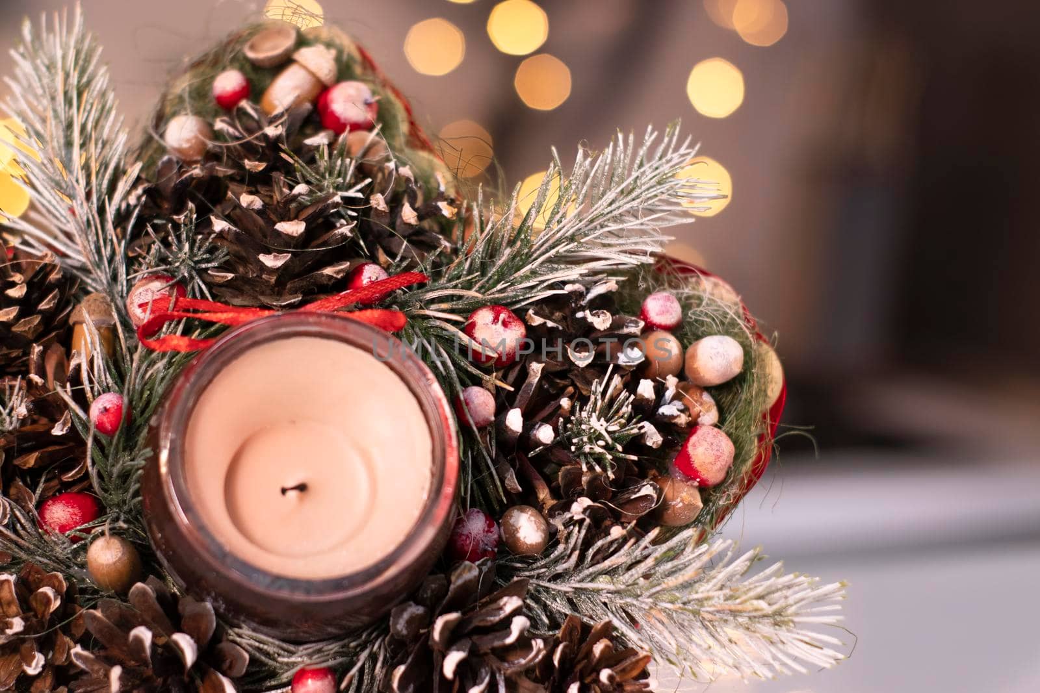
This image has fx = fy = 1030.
the acorn at pixel (301,79) grip opening	1.1 cm
the acorn at pixel (301,79) real-world length	2.4 cm
the glass candle holder width across	6.5 cm
camera proximity the red ribbon vs the acorn at pixel (301,79)	the red ribbon
the red ornament at pixel (704,456) width, estimated	1.4 cm
deeper of the red ornament at pixel (704,456) and the glass candle holder	the red ornament
